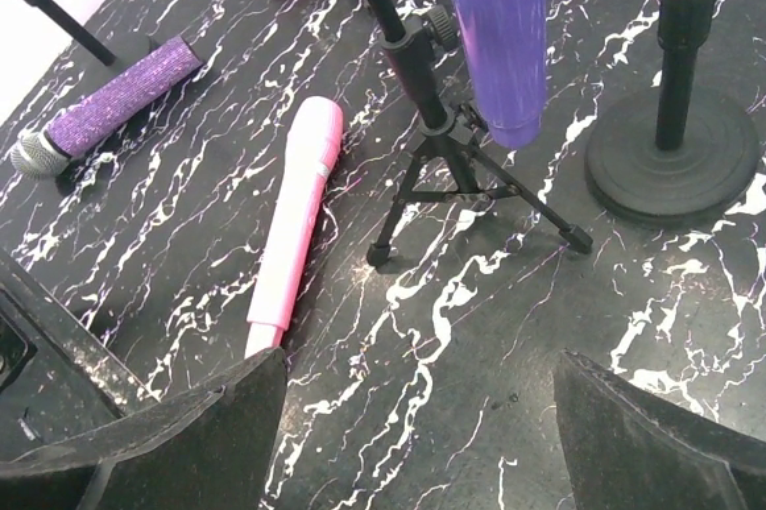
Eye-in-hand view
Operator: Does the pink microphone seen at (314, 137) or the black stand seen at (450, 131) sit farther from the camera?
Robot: The pink microphone
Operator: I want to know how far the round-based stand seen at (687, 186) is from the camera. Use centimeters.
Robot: Approximately 33.0 centimeters
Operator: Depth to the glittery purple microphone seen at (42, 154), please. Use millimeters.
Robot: Approximately 564 millimeters
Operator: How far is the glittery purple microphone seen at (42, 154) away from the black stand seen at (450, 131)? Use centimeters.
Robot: Approximately 50.9 centimeters
